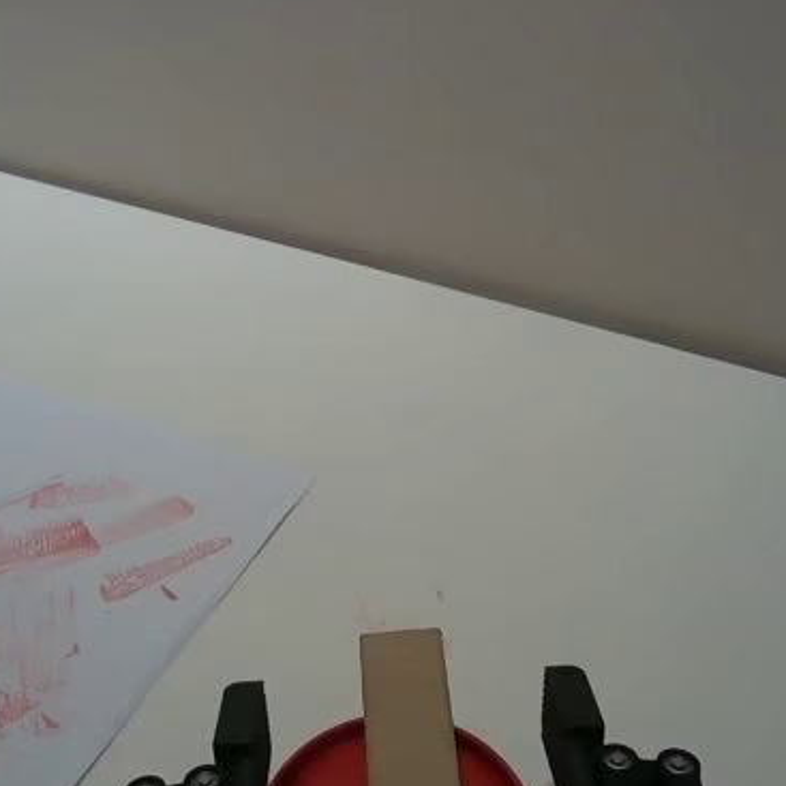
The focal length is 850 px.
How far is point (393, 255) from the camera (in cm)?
39.9
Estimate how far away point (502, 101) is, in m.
0.328
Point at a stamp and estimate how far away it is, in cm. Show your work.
Pixel: (407, 765)
Endpoints: (367, 758), (456, 750)
Apparent size = sqrt((456 - 367)**2 + (758 - 750)**2) = 89 px
Physical size ~ 1.6 cm
Depth = focal length * physical size / apparent size = 850 * 1.6 / 89 = 15.3 cm
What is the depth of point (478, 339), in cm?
36.0
